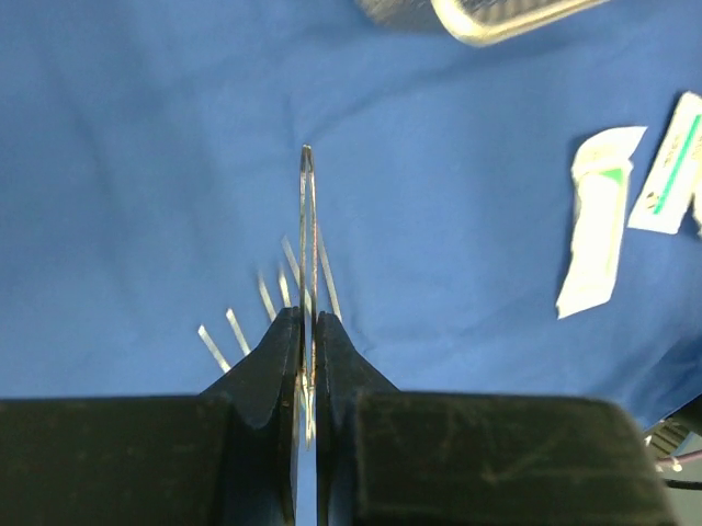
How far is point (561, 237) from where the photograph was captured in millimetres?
326

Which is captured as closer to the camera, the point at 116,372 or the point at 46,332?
the point at 46,332

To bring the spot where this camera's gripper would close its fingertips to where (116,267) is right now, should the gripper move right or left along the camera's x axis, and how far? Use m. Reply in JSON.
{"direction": "left", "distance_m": 0.090}

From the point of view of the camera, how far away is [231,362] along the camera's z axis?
0.24m

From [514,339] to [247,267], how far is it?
203 millimetres

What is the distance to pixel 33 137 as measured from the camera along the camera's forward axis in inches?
6.81

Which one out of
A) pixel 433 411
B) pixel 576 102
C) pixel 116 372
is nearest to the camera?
pixel 433 411

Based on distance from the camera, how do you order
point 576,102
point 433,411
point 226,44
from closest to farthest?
point 433,411 < point 226,44 < point 576,102

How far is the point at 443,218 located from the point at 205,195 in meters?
0.14

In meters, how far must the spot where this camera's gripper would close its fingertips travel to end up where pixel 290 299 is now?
0.10

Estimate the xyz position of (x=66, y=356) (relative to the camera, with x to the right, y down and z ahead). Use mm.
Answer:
(-130, 43, 205)

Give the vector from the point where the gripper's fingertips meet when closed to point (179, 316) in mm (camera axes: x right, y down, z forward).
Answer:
(-69, 7, 75)

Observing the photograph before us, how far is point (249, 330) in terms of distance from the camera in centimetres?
24.3

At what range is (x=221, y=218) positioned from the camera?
217 millimetres

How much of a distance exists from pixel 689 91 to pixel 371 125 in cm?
24.3

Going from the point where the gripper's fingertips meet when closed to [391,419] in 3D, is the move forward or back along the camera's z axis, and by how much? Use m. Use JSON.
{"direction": "back", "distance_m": 0.115}

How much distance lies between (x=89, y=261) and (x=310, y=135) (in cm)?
11.5

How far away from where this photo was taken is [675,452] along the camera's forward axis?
50.2 cm

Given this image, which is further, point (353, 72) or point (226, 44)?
point (353, 72)

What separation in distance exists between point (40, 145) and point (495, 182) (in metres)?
0.23

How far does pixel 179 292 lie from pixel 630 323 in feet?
1.16

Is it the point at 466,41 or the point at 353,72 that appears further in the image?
the point at 353,72

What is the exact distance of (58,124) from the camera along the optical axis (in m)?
0.18

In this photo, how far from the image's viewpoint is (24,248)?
18.3 centimetres

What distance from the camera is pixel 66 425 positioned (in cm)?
3.2

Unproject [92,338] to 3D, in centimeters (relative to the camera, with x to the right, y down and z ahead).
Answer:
(-11.9, 3.5, 20.8)

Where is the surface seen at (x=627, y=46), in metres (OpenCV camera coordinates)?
(0.166, -0.130, 0.297)
